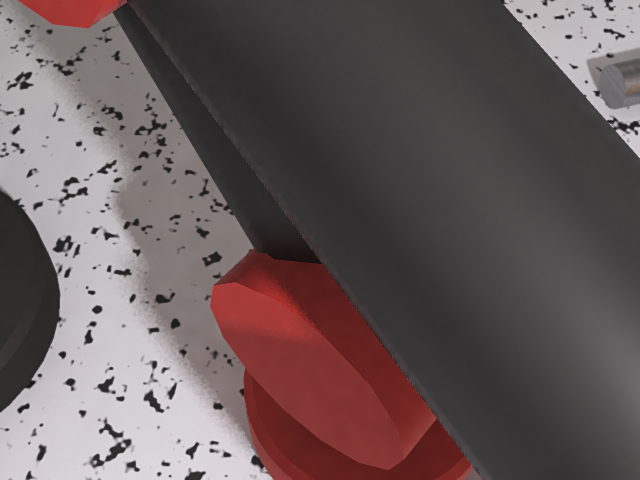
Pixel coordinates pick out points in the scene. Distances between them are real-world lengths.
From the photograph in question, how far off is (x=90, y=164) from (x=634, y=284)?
0.368 m

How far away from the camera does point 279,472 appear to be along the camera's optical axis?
0.328m

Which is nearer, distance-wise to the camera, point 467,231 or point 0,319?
point 467,231

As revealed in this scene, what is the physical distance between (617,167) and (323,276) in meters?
0.109

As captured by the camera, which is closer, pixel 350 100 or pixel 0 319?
pixel 350 100

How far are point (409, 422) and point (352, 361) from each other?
0.029 metres

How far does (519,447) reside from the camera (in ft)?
0.455

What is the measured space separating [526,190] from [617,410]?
0.127 feet

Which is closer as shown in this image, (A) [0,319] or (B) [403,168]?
(B) [403,168]

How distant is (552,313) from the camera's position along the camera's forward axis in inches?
5.22

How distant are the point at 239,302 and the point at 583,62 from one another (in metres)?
0.338

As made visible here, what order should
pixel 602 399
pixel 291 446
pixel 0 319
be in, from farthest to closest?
pixel 0 319 > pixel 291 446 > pixel 602 399

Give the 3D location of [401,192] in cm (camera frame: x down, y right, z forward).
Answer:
(-0.8, 1.4, 14.2)

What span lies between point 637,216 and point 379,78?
0.167ft

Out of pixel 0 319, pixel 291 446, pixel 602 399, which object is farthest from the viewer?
pixel 0 319

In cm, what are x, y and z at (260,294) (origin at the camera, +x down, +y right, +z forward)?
(1.6, -1.8, 23.6)

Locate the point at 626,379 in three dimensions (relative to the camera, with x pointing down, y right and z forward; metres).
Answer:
(0.023, 0.050, 0.129)

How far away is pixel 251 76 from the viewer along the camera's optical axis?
155 mm

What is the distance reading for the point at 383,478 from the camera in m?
0.316

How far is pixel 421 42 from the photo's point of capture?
144 mm

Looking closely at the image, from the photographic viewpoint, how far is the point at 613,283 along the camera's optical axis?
132 millimetres

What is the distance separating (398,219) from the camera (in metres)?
0.143

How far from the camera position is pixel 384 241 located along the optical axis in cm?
14.5
